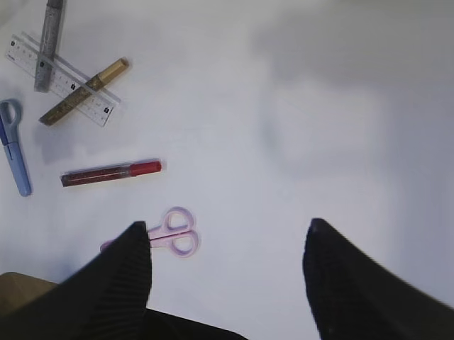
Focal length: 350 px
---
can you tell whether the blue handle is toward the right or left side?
Left

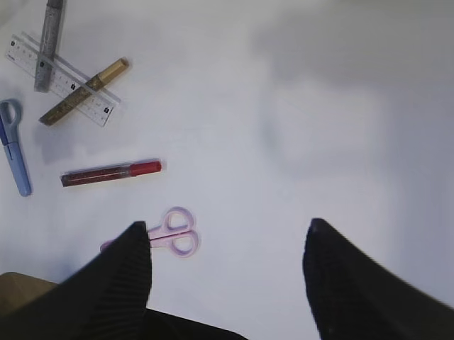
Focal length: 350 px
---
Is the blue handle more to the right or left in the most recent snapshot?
Left

